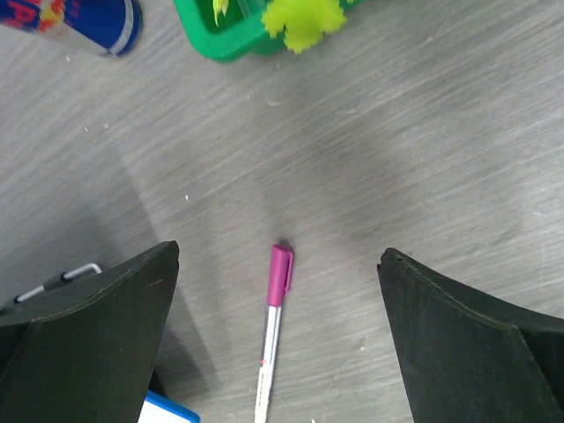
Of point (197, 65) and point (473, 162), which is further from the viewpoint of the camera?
point (197, 65)

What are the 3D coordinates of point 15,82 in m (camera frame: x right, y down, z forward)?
(-0.234, -0.113, 0.303)

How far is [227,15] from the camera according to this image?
0.632 feet

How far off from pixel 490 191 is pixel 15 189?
1.282ft

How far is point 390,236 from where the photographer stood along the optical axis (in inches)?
8.58

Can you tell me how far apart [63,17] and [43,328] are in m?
0.20

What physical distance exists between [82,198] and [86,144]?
4.6cm

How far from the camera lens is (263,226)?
246mm

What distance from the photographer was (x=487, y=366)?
0.07 metres

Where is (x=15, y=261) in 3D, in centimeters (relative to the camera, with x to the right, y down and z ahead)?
(-26.2, 4.9, 33.9)

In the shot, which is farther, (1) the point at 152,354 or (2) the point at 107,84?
(2) the point at 107,84

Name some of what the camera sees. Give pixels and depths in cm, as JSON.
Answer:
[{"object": "pen", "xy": [275, 326], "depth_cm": 25.3}]

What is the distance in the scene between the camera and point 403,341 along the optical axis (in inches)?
4.65

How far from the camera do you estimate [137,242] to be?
0.28 metres

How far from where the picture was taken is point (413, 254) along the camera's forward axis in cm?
21.5

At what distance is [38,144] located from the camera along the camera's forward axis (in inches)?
12.00

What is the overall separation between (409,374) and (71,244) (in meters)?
0.30
